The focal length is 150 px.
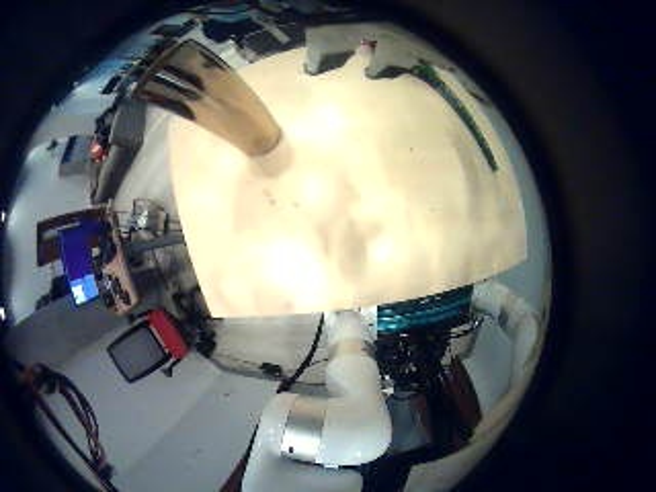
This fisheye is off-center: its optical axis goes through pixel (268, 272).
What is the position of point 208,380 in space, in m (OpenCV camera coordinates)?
(-0.724, 1.250, 1.467)

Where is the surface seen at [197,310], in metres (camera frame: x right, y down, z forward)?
(-0.820, 0.428, 1.600)

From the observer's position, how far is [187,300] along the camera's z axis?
1626 mm

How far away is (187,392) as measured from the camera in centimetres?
123.1

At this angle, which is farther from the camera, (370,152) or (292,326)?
(292,326)

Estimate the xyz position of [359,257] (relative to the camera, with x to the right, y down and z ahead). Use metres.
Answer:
(0.181, -0.031, 0.283)

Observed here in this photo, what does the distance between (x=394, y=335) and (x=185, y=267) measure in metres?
1.736

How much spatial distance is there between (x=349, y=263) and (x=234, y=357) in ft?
5.808

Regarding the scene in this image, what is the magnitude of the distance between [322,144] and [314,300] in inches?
13.48

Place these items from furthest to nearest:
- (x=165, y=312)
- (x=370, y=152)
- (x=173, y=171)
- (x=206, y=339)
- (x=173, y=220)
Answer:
(x=206, y=339) → (x=173, y=220) → (x=165, y=312) → (x=173, y=171) → (x=370, y=152)

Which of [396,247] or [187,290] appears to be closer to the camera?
[396,247]

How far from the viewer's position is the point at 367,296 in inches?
11.60

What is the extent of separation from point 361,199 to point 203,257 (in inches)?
16.84

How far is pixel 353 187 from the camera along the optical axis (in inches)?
9.91

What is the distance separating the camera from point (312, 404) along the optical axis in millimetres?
148

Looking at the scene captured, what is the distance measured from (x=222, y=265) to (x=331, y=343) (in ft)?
1.096

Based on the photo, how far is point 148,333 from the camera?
116.5 centimetres

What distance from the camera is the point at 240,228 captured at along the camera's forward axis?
365 mm

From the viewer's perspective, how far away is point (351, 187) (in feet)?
0.830

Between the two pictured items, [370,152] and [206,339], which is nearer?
[370,152]

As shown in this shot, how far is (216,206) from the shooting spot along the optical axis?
1.223 feet

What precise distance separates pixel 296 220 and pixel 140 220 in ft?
4.713

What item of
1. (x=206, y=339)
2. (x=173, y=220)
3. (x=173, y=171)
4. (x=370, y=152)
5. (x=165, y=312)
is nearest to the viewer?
(x=370, y=152)
